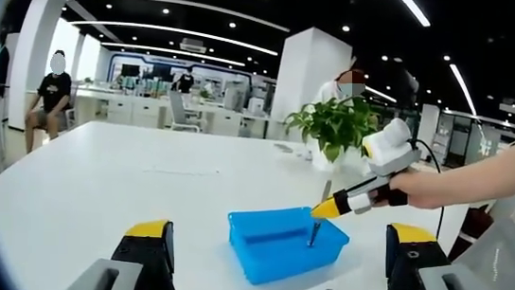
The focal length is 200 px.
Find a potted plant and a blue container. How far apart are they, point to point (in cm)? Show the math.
Potted plant: at (337, 123), depth ≈ 71.1 cm
Blue container: at (269, 239), depth ≈ 31.9 cm
Difference across the image ≈ 31.3 cm
Depth difference = 71.1 - 31.9 = 39.2 cm
Distance = √(difference across the image² + depth difference²) = √(31.3² + 39.2²) = 50.2 cm
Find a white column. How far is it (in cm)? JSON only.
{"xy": [313, 56], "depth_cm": 314.1}
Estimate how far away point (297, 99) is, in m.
3.193
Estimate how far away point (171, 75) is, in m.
4.578
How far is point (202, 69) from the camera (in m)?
4.821
